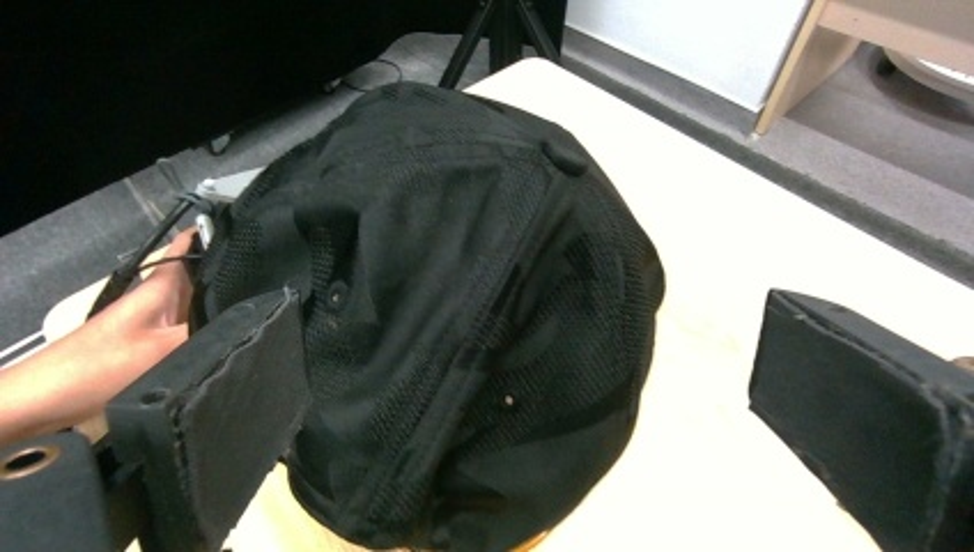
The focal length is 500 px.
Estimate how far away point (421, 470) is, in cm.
12.9
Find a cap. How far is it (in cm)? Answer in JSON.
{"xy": [442, 224], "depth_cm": 13.5}
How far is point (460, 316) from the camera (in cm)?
12.9
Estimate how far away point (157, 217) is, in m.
1.34
